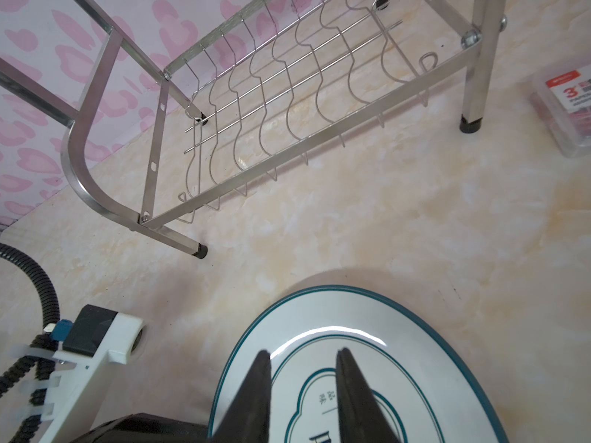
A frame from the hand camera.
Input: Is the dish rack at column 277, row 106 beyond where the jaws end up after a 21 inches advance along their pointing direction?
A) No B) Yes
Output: A
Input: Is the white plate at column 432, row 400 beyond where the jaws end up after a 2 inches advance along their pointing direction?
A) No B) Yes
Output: A
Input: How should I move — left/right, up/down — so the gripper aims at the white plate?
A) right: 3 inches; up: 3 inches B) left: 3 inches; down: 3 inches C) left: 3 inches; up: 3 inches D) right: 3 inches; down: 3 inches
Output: D
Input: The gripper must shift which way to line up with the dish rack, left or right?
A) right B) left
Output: B
